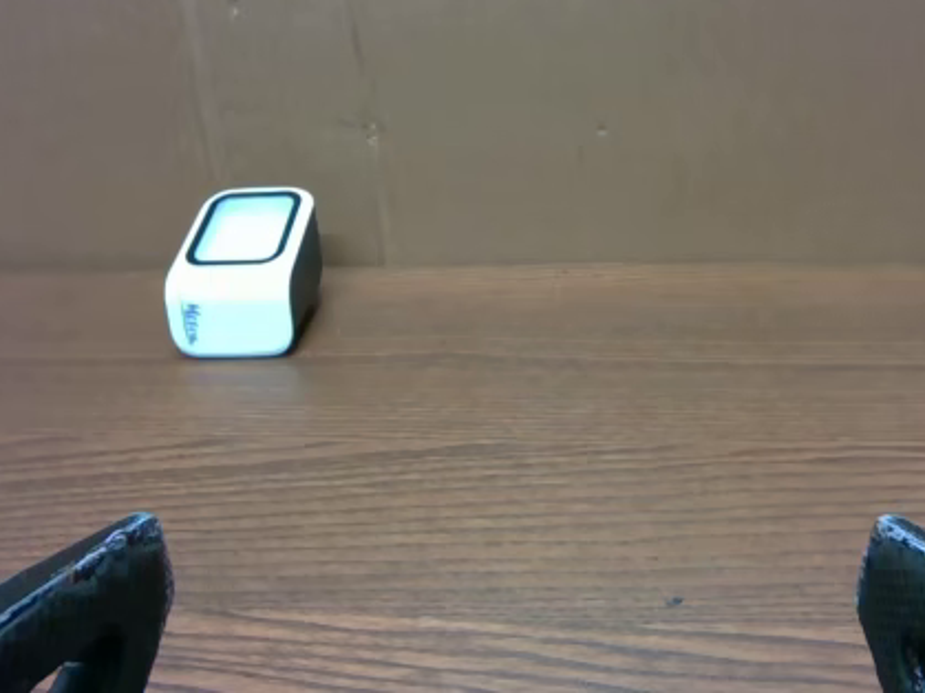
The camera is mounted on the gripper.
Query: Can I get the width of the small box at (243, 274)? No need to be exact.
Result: Roughly 4 in
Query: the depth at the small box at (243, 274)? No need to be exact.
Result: Roughly 20 in
